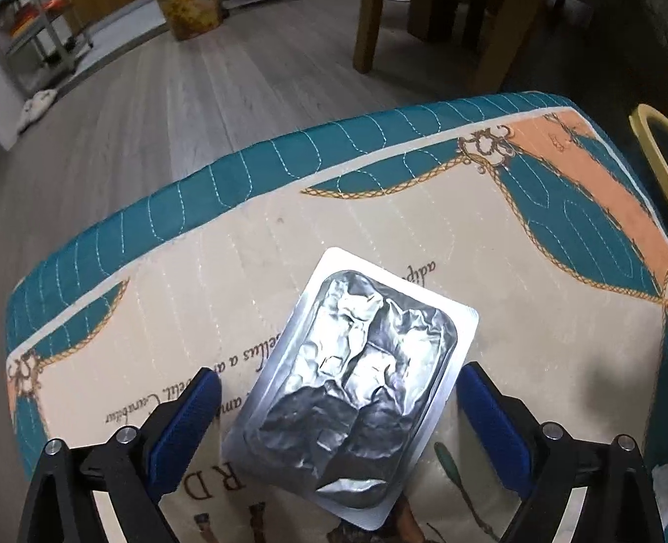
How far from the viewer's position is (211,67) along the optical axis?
62.5 cm

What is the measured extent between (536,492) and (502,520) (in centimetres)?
7.3

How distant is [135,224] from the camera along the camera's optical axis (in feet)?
0.448

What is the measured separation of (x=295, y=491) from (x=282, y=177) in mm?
140

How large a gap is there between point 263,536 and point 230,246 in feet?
0.418

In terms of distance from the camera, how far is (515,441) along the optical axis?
0.063 m

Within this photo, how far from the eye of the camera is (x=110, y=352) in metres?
0.114

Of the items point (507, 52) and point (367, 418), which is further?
point (507, 52)

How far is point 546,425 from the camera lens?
6.3 cm

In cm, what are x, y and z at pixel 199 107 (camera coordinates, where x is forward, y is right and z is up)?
(54.7, -29.5, 36.1)

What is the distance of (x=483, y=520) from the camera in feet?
0.271

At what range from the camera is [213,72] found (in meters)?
0.610

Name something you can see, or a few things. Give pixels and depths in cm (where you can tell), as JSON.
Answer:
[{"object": "quilted cushion", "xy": [586, 276], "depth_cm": 12.2}, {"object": "silver foil blister pack", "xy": [352, 387], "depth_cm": 9.9}, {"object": "patterned waste bin", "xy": [190, 2]}]

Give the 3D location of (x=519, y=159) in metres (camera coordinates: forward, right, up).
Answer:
(0.150, 0.111, 0.070)

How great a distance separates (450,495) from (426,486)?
0.012 meters

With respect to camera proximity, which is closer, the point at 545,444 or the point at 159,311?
the point at 545,444

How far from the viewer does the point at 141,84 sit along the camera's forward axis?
0.648 meters

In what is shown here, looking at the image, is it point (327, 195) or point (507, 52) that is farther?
point (507, 52)
